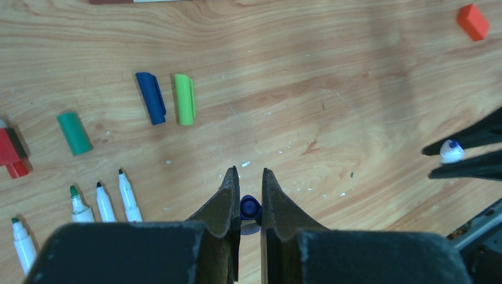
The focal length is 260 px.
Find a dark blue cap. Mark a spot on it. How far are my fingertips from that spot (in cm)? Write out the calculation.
Where the fingertips would meet: pixel (253, 174), depth ≈ 14.9 cm
Dark blue cap: pixel (147, 80), depth ≈ 19.6 cm
Ahead = object depth - fingertip depth = 19.6 - 14.9 = 4.7 cm
Right of the fingertips ≈ -8.2 cm
Down from the fingertips ≈ -6.7 cm
Distance = √(ahead² + right² + down²) = √(4.7² + (-8.2)² + (-6.7)²) = 11.6 cm
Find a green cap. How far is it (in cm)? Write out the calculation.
Position in the image: (183, 82)
Opposite edges: (183, 74), (188, 125)
Size in the image = √((188 - 183)² + (125 - 74)²) = 51 px
True size ≈ 4.1 cm
Depth = focal length · true size / size in the image = 260 · 4.1 / 51 = 20.9 cm
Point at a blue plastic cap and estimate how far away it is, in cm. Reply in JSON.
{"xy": [250, 204], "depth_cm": 12.1}
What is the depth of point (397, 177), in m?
0.33
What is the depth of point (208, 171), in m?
0.23
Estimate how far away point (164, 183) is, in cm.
21.6
